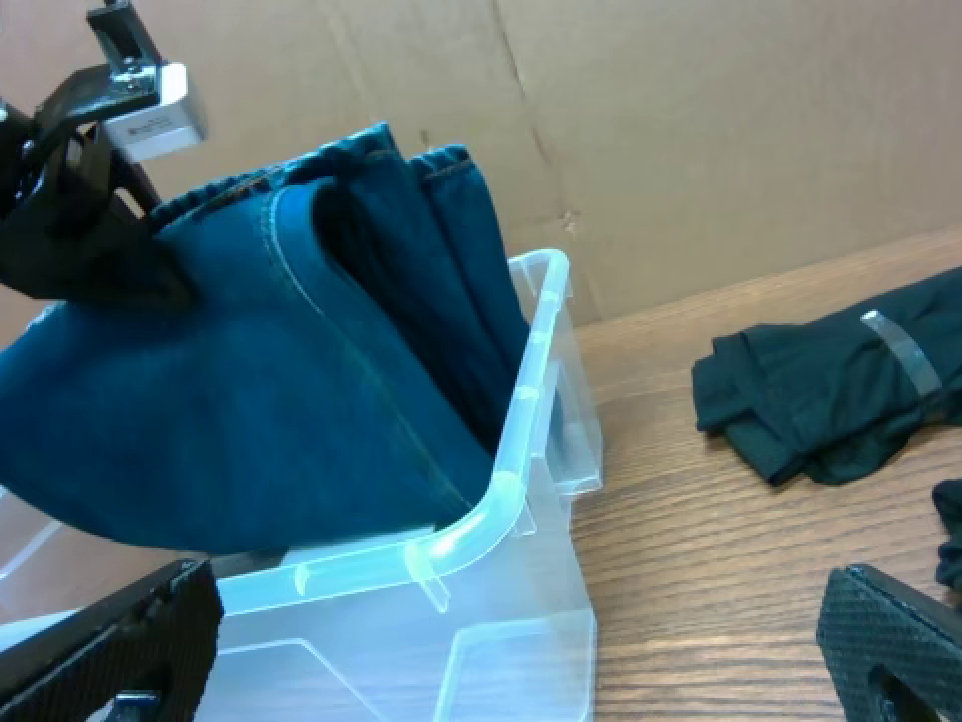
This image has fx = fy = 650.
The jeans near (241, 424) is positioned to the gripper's left.
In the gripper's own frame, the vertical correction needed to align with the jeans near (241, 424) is 0.10 meters down.
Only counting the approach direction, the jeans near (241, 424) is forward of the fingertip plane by 0.21 meters.
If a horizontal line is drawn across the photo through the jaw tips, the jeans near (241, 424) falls above it.
